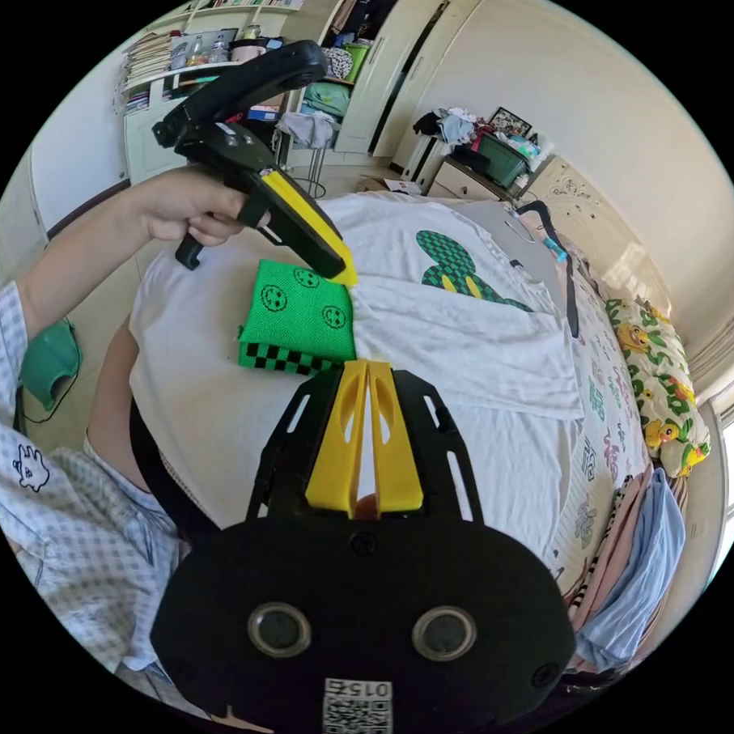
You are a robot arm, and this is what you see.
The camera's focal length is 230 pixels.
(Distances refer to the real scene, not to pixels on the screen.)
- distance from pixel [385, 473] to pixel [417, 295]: 27.2 cm.
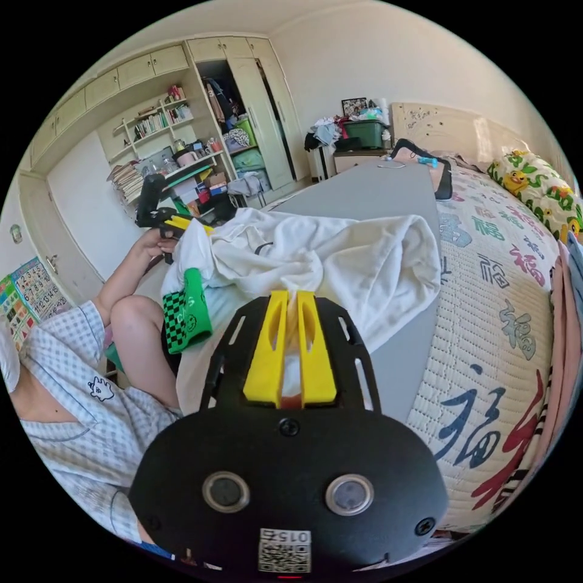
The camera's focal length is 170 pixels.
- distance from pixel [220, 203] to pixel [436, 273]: 263.3 cm.
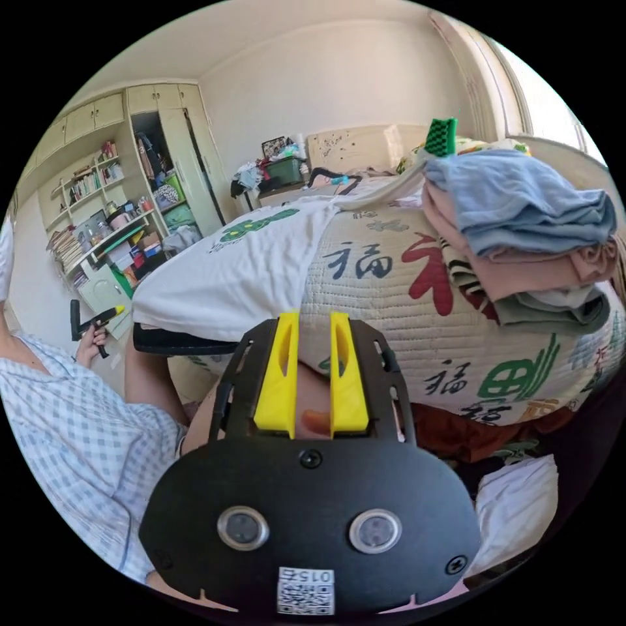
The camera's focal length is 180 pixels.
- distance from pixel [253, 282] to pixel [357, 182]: 163.7 cm.
